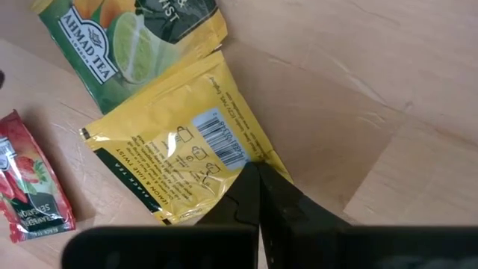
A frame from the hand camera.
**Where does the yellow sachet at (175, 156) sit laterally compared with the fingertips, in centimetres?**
3.8 cm to the left

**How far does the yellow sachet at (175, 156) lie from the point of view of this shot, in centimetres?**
10.6 cm

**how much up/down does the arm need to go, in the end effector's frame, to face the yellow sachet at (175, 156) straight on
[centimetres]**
0.9 cm up

